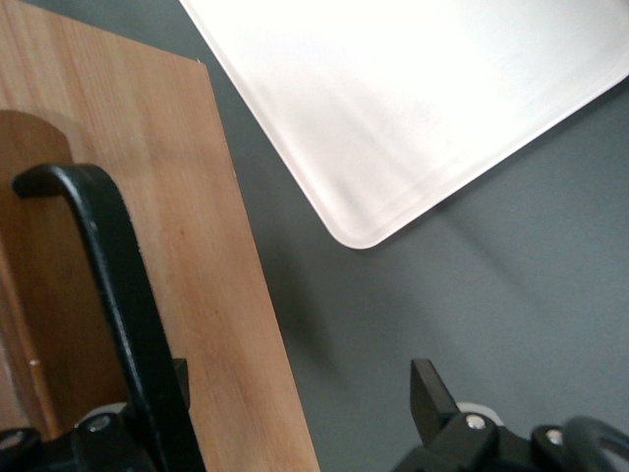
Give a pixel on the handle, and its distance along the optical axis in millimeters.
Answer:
[103,256], 100 millimeters

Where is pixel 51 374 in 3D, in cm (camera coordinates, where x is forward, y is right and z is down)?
(11.7, -8.4, 4.3)

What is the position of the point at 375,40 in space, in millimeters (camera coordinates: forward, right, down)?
(311, 47, -162)

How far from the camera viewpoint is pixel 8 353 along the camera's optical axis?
11.5 cm

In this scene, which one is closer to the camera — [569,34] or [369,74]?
[569,34]

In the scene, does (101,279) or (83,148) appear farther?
(83,148)

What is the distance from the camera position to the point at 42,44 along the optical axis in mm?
140

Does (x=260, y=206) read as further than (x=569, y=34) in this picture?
Yes

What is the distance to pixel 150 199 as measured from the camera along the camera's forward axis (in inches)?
6.37

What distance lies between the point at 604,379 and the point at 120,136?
1.170 ft

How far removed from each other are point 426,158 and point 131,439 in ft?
0.926

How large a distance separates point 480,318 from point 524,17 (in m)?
0.229

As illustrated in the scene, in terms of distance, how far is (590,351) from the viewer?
0.284 metres

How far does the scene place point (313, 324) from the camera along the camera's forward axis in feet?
1.312

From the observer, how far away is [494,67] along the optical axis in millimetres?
275

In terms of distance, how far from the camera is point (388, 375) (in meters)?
0.370

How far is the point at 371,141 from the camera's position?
1.078ft

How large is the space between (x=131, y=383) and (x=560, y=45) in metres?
0.314
